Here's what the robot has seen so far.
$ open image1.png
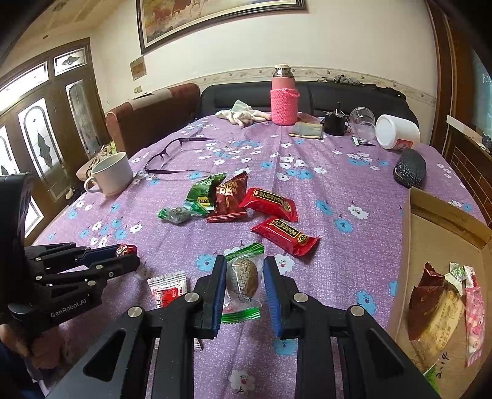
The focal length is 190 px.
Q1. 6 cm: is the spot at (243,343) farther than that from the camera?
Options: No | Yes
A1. Yes

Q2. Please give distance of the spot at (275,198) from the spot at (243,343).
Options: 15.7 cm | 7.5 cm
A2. 15.7 cm

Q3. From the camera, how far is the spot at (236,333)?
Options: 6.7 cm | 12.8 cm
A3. 12.8 cm

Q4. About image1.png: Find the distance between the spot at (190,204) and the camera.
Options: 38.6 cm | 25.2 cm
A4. 25.2 cm

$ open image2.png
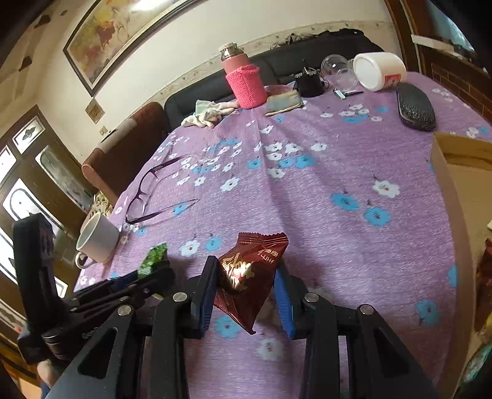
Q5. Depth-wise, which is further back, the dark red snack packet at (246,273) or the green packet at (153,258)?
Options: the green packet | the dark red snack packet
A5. the green packet

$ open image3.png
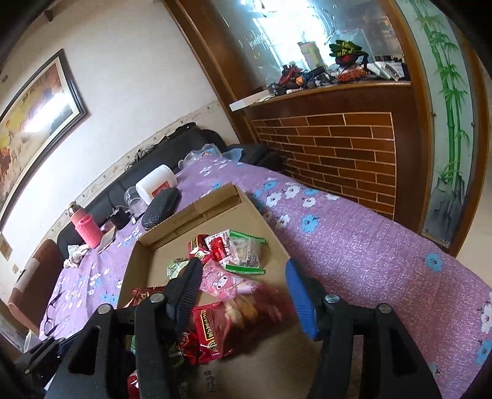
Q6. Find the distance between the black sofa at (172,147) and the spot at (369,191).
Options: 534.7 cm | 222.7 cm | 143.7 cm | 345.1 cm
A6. 143.7 cm

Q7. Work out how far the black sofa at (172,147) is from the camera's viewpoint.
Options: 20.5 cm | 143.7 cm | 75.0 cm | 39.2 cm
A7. 143.7 cm

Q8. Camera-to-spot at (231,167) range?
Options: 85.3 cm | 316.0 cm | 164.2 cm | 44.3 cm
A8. 44.3 cm

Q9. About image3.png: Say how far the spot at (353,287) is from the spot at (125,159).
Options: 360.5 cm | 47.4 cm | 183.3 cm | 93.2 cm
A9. 183.3 cm

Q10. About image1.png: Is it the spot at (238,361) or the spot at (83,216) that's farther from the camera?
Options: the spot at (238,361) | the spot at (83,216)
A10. the spot at (83,216)

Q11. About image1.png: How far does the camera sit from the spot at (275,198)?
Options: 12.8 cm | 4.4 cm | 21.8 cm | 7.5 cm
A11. 21.8 cm

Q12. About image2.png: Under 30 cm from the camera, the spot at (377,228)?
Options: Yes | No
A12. Yes

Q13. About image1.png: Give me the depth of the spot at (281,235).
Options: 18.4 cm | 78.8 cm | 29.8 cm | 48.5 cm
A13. 18.4 cm

